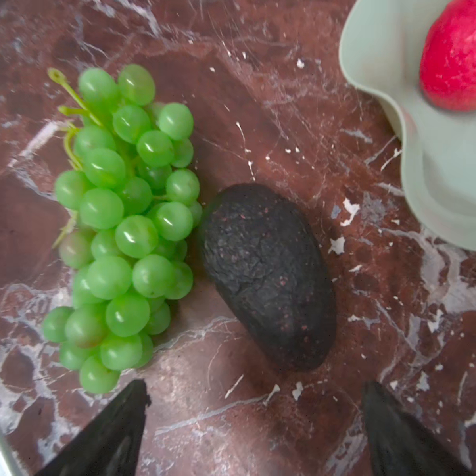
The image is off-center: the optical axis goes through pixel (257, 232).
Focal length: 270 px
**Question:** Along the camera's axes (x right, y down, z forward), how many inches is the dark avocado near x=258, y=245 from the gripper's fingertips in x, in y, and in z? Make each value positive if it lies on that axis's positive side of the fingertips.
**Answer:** 0.2, -1.9, 0.8

